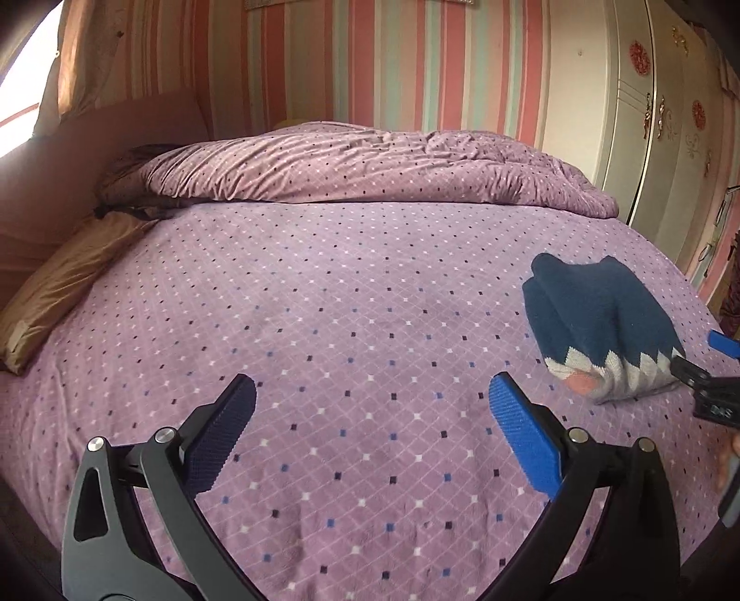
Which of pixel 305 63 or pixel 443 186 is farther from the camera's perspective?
pixel 305 63

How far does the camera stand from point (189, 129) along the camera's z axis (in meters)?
1.234

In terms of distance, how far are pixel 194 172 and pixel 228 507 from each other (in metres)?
0.907

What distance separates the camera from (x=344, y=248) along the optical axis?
0.573 meters

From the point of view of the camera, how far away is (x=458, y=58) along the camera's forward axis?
1160mm

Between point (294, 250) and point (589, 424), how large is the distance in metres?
0.589

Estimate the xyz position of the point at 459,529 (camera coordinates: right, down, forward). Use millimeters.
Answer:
(79, 208, 182)

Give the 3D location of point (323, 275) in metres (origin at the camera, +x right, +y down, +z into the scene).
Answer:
(-0.081, -0.037, 0.498)

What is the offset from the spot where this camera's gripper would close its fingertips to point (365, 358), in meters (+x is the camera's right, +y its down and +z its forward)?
(-0.006, 0.042, 0.221)

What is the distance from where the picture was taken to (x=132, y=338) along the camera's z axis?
1.152 feet

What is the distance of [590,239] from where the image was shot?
0.638m

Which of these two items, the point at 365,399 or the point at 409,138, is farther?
the point at 409,138

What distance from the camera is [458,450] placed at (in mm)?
248

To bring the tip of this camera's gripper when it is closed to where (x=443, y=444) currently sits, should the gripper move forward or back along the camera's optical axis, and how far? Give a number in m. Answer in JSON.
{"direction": "forward", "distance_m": 0.126}

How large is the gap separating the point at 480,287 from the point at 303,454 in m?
0.382

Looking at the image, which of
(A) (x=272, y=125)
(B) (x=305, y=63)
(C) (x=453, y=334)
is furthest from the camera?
(A) (x=272, y=125)

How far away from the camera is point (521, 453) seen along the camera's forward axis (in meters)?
0.079

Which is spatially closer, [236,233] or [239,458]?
[239,458]

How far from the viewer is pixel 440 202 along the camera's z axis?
0.796 meters

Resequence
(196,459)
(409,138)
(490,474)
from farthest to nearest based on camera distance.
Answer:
(409,138) > (490,474) > (196,459)

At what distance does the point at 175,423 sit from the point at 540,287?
56.1 cm

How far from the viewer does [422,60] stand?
119.2 centimetres

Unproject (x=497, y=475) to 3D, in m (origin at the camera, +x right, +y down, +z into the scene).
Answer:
(0.126, 0.177, 0.222)

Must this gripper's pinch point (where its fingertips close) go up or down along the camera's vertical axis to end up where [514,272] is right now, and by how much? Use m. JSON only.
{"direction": "up", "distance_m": 0.083}

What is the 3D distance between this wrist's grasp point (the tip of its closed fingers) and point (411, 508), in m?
0.177

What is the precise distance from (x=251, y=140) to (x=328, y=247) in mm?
563

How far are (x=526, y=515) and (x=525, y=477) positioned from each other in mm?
43
